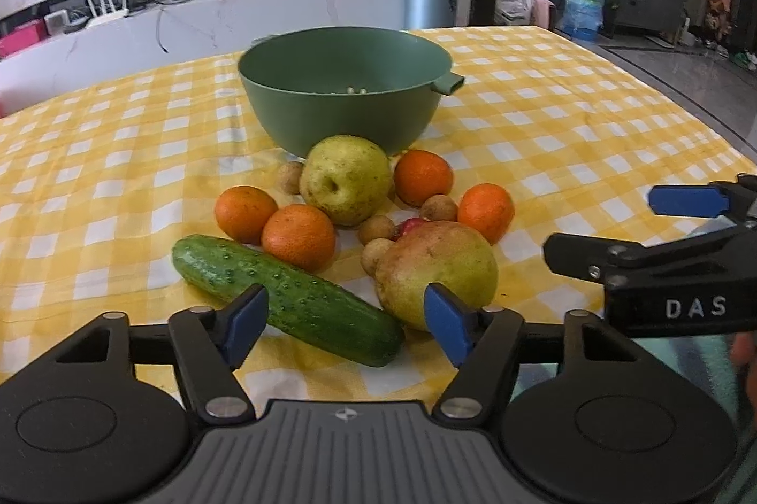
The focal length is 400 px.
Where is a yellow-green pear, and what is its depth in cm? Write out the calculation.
Pixel: (346, 181)
Opposite edges: (305, 159), (387, 200)
Apparent span = √((387 - 305)² + (200 - 159)²) = 92 px
True span ≈ 6.1 cm
Distance = focal length × true span / apparent span = 400 × 6.1 / 92 = 26.5 cm
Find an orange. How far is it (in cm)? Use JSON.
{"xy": [422, 177], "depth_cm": 28.4}
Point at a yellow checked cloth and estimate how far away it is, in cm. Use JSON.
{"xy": [530, 118], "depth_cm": 41.9}
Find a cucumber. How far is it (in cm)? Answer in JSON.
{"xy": [285, 299], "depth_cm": 20.1}
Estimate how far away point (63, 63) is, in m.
1.373
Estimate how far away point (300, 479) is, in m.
0.045
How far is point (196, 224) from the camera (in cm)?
29.2
